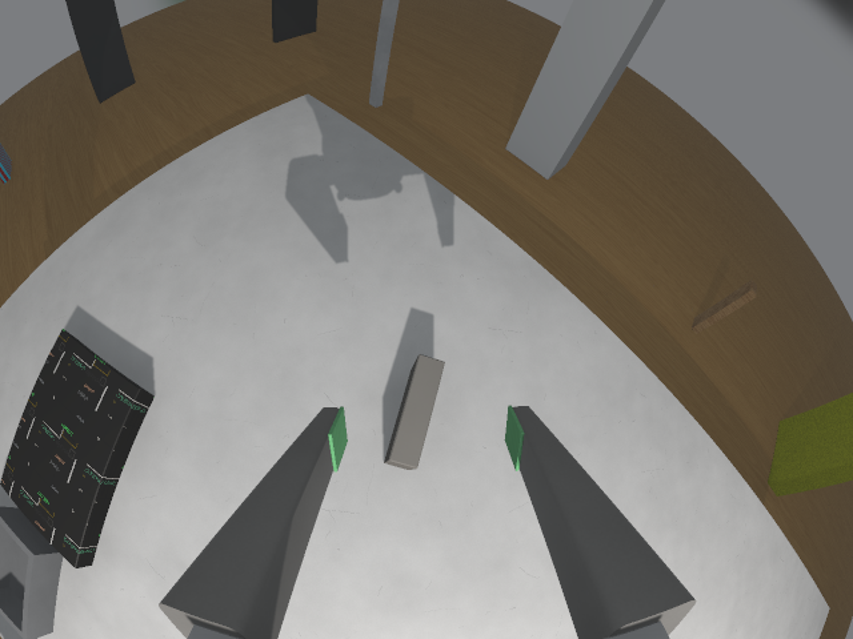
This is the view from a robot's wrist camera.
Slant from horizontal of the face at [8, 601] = 89 deg
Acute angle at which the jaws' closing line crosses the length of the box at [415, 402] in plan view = 75 deg
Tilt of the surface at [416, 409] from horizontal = 0 deg
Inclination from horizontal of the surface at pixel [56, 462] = 0 deg
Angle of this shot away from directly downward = 28 deg
